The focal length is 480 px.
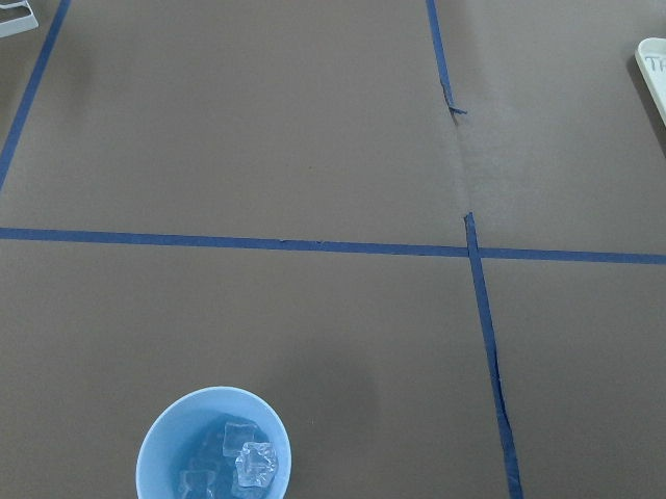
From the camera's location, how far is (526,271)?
16.47 inches

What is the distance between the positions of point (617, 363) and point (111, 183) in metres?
0.442

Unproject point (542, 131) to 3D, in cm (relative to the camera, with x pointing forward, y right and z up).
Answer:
(49.8, 21.5, 12.4)

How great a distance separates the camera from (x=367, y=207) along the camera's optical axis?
42.9 centimetres

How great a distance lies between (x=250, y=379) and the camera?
0.349m

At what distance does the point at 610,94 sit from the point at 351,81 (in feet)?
0.960

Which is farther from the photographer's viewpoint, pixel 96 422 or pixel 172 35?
pixel 172 35

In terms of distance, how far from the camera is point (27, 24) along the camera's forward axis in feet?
1.554

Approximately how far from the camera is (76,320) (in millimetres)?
354

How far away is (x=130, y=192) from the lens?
407mm

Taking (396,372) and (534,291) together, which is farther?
(534,291)

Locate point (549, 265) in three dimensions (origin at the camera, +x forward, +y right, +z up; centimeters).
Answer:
(42.4, 19.0, -1.2)

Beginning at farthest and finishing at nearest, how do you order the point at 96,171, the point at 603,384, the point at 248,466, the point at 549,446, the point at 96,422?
the point at 96,171 > the point at 603,384 > the point at 549,446 > the point at 96,422 > the point at 248,466

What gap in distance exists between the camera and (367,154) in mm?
457

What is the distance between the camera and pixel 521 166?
472mm

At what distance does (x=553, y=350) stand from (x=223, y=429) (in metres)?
0.261

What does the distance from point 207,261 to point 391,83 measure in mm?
270

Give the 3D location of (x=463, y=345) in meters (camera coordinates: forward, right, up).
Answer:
(0.380, 0.102, -0.073)

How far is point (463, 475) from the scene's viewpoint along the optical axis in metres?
0.336

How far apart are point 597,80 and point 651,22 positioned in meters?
0.156

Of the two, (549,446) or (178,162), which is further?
(178,162)

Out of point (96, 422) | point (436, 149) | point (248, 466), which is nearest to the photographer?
point (248, 466)

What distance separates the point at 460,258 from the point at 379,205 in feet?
0.277
